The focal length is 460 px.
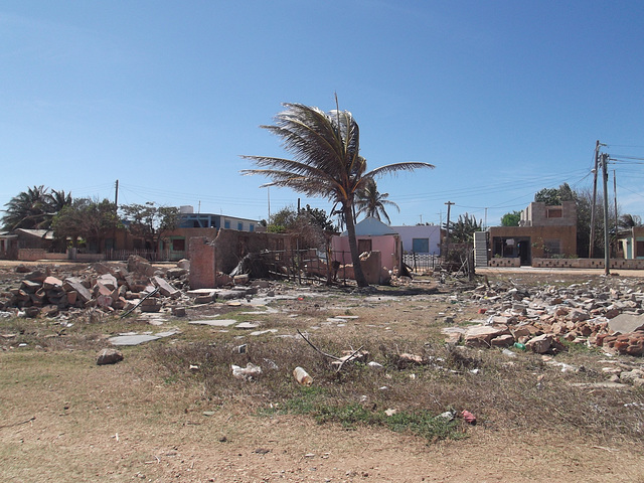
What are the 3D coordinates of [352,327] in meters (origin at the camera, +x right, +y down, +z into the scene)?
(0.54, 1.52, 8.08)

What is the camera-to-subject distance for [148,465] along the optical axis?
9.96 feet

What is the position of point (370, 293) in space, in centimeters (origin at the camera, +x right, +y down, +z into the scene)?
(162, 172, 1522)

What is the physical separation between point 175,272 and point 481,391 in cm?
1215

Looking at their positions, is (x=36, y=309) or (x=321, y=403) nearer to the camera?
(x=321, y=403)

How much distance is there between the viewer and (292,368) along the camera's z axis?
4973 mm

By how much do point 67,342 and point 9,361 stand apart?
118cm

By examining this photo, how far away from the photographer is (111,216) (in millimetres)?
39906

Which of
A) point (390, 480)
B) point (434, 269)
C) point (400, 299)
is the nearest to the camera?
point (390, 480)

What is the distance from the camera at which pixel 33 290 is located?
31.9ft

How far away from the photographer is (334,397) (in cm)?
413

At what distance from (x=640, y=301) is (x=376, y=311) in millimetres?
6287

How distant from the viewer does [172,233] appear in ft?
136

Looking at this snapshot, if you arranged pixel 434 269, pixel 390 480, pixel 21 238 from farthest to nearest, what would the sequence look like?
pixel 21 238, pixel 434 269, pixel 390 480

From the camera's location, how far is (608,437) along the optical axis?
3271mm

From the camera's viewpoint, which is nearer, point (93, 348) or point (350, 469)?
point (350, 469)

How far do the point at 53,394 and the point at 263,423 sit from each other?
86.5 inches

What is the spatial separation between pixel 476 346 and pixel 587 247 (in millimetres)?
36695

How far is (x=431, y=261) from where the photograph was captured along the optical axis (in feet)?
106

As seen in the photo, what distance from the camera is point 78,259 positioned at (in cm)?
3762

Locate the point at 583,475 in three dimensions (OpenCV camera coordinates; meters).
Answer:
(1.60, 1.43, 2.81)

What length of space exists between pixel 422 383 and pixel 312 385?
3.49 feet

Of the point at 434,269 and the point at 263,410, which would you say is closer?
the point at 263,410
